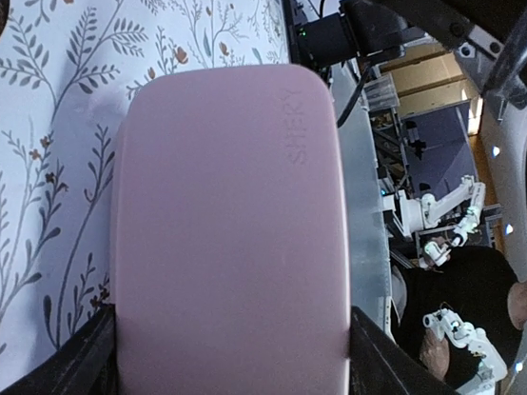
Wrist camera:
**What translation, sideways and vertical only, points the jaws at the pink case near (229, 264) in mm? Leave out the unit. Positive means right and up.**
[+0, +25]

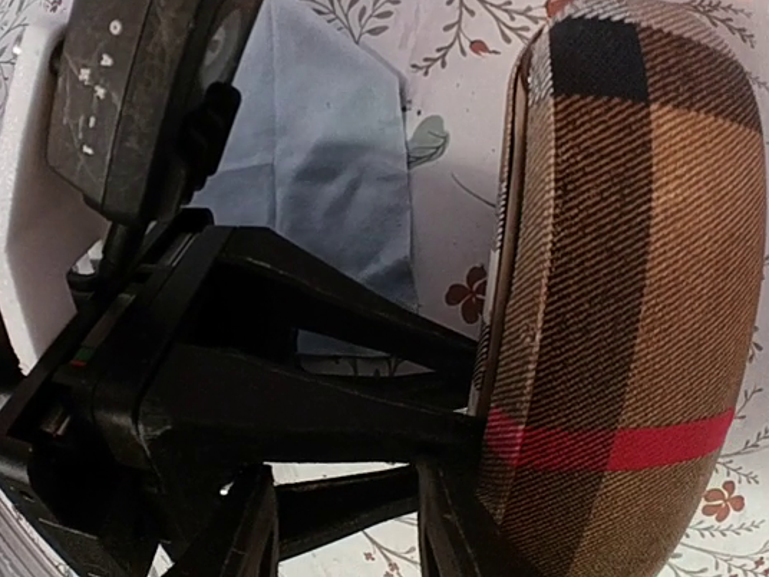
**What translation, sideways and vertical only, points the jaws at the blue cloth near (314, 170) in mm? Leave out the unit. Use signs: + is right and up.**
[-10, +36]

